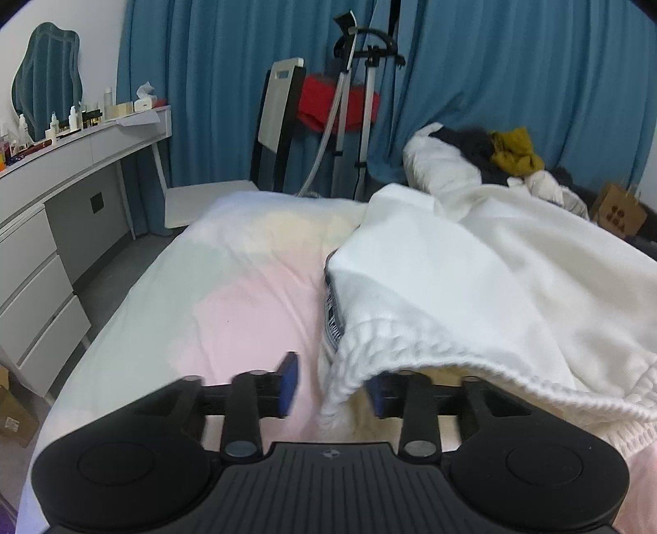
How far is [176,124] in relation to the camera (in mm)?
1298

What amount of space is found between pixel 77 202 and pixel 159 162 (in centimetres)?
48.4

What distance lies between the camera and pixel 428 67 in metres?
1.060

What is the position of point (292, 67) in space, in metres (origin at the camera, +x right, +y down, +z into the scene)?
(-0.122, -0.710, 0.807)

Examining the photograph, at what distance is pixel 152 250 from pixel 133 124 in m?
0.767

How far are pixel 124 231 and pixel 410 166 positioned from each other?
5.289 ft

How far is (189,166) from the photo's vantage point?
143.9 centimetres

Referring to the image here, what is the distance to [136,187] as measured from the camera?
4.842 ft

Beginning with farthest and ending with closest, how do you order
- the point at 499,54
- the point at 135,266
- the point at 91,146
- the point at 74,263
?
the point at 135,266
the point at 74,263
the point at 499,54
the point at 91,146

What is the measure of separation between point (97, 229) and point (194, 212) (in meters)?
0.840

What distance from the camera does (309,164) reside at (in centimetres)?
137.3

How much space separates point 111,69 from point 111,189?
718 mm

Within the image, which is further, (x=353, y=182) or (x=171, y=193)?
(x=353, y=182)

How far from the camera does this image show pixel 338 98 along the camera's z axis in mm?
1007

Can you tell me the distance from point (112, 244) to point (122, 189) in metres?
0.326

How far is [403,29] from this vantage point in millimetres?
964

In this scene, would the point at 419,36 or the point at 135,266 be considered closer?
the point at 419,36

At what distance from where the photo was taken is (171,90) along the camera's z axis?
1.179 metres

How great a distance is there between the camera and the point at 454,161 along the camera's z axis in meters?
1.008

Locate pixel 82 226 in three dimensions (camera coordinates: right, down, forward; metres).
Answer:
(-1.264, -0.302, 1.150)

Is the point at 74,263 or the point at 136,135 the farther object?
the point at 74,263

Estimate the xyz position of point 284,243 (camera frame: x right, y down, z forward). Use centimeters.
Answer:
(-5.7, -5.2, 37.7)

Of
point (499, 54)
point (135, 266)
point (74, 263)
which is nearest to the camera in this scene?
point (499, 54)
